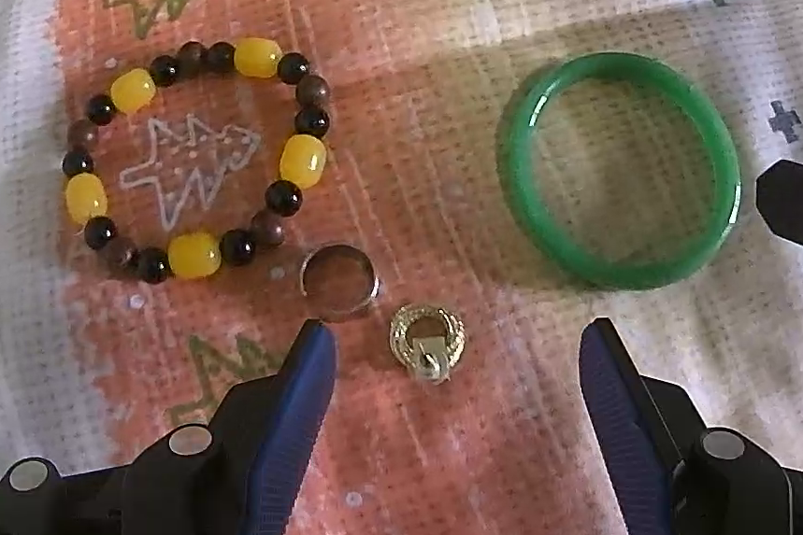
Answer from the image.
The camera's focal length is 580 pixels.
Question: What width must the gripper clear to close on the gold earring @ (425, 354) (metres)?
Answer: Roughly 0.019 metres.

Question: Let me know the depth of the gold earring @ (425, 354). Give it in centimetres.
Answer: It's roughly 14.0 centimetres from the lens.

